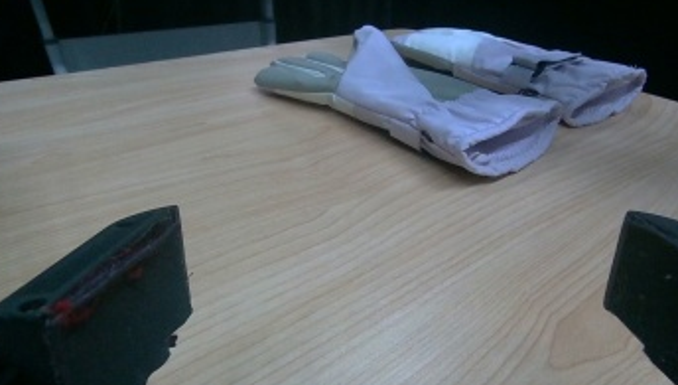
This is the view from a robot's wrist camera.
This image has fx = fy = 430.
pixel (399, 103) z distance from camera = 29.0 centimeters
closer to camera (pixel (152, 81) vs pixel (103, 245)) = pixel (103, 245)
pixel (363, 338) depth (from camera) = 16.0 centimeters
